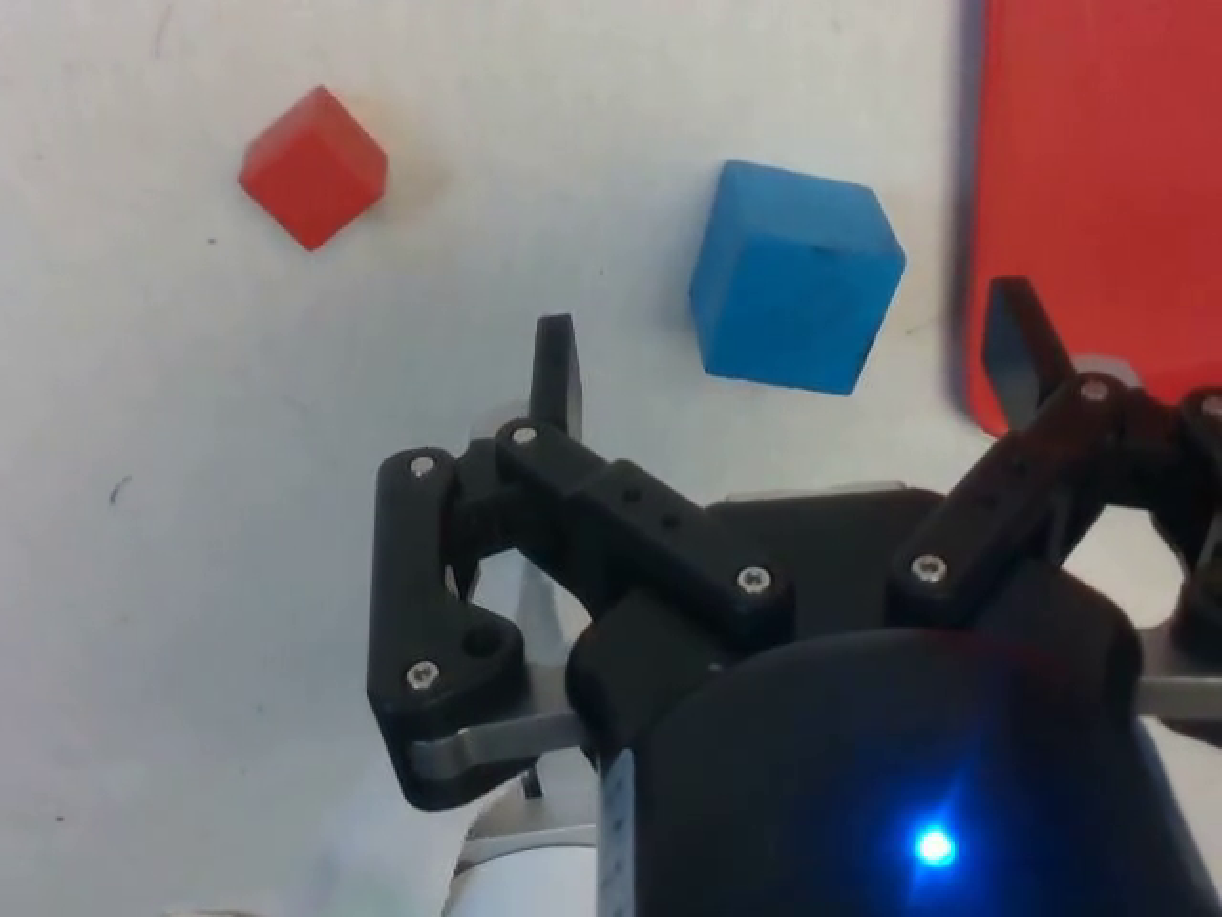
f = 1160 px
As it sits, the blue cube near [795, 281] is 0.053 metres tall.
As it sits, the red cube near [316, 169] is 0.030 metres tall.
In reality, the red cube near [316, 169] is 0.037 metres wide.
